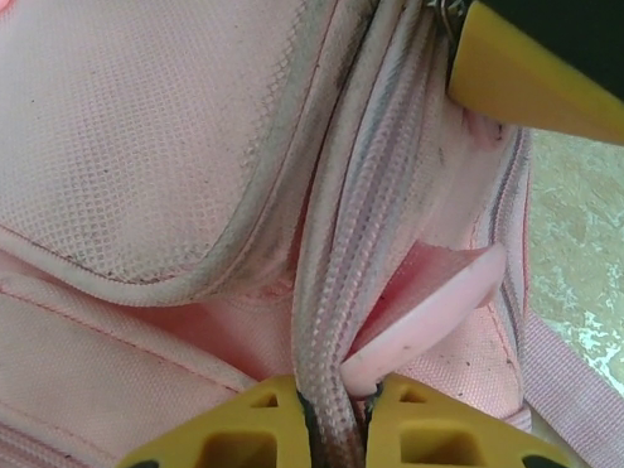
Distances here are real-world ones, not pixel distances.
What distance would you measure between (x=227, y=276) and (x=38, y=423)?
0.055m

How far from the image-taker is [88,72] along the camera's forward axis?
0.112m

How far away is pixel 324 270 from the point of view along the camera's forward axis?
74 millimetres

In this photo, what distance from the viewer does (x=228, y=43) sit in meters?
0.098

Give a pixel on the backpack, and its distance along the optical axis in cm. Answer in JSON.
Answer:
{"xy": [124, 109], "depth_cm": 10.4}

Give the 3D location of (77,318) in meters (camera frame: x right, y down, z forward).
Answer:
(-0.049, 0.018, 0.106)

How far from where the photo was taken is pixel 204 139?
9.4 centimetres

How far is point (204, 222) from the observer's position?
0.291 ft

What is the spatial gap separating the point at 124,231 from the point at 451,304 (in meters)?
0.062

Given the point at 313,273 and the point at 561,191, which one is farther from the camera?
the point at 561,191

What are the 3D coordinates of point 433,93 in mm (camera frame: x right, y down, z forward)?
(20, -24, 82)

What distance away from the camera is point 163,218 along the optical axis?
0.093 metres

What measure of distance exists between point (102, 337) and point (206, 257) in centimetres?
3.7

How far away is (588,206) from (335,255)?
19.9 cm

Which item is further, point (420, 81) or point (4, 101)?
point (4, 101)

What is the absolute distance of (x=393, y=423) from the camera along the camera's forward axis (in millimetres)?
72

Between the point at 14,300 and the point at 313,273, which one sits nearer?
the point at 313,273

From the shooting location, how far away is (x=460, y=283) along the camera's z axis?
0.258 ft
